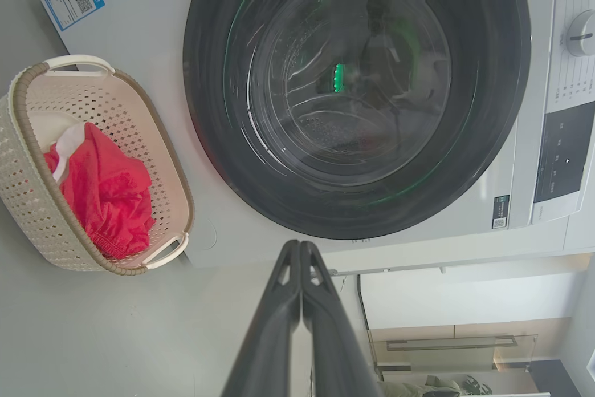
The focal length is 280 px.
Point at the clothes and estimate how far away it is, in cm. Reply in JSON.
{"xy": [106, 194], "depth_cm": 37.9}
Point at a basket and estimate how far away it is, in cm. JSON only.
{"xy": [15, 170], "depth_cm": 25.6}
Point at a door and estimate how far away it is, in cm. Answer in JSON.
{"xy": [488, 113], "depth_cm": 35.0}
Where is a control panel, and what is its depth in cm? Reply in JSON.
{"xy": [563, 153], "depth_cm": 37.1}
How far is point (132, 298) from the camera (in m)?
0.496
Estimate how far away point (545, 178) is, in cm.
39.2
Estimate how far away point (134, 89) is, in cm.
41.1
